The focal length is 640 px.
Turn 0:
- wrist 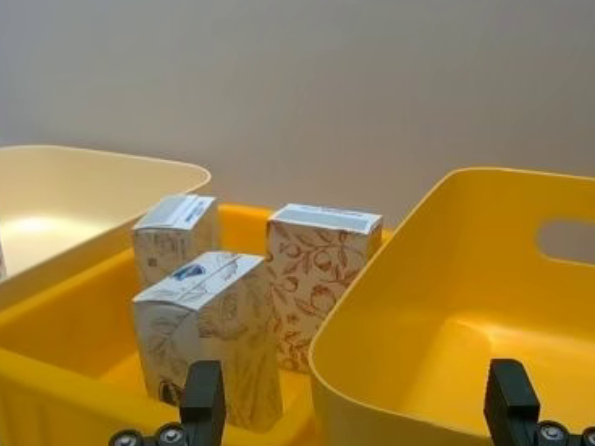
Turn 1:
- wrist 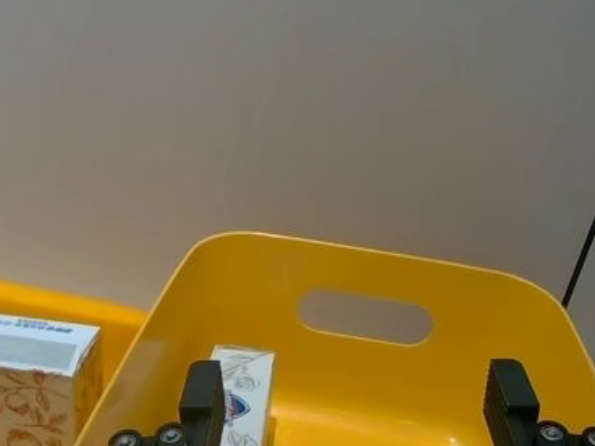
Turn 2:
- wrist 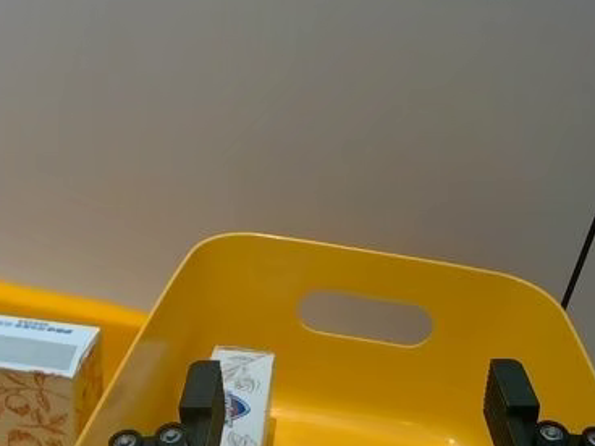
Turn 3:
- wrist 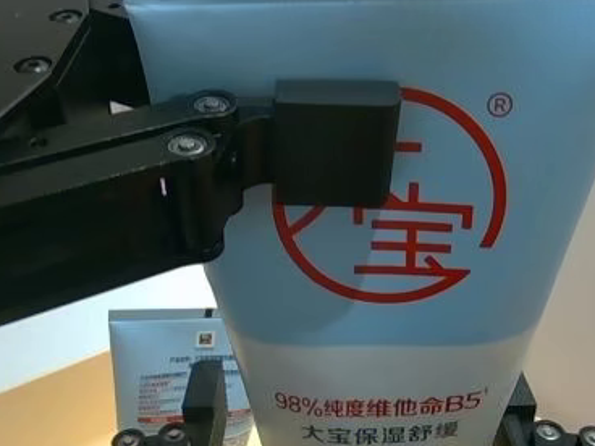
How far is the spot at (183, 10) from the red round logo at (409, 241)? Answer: They're about 5.2 cm apart.
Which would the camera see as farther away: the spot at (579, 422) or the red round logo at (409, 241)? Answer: Probably the spot at (579, 422).
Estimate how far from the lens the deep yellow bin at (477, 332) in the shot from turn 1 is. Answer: The deep yellow bin at (477, 332) in the shot from turn 1 sits about 36.5 cm away.
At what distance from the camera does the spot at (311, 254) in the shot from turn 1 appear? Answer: 35.9 cm.
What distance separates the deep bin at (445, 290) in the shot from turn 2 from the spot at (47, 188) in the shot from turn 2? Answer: Roughly 26.4 cm.
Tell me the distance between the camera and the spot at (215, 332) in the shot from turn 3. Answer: Its depth is about 27.1 cm.
